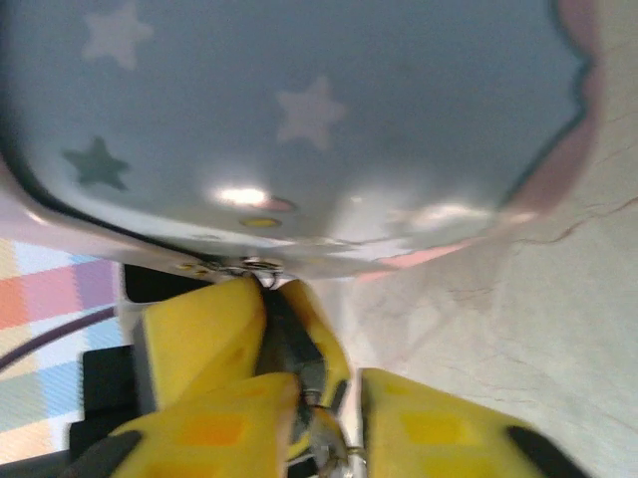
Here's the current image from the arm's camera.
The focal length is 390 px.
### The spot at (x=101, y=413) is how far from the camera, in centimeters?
About 13.9 centimeters.

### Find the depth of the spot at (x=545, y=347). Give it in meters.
About 0.141 meters.

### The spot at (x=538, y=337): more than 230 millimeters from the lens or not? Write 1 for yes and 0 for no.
0

